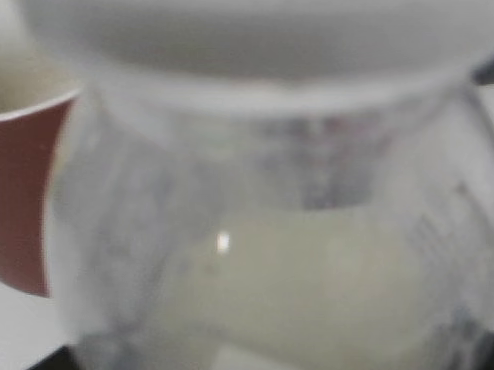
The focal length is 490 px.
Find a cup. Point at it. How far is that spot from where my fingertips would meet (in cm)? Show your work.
Where the fingertips would meet: at (291, 302), depth: about 12.1 cm
Cup: at (24, 93), depth: about 18.0 cm
Ahead = object depth - fingertip depth = 18.0 - 12.1 = 5.9 cm
Right of the fingertips: about -9.7 cm
Down from the fingertips: about -6.4 cm
Distance = sqrt(ahead^2 + right^2 + down^2) = sqrt(5.9^2 + (-9.7)^2 + (-6.4)^2) = 13.0 cm
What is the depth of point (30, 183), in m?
0.13
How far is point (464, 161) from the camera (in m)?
0.22
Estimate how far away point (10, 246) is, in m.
0.14
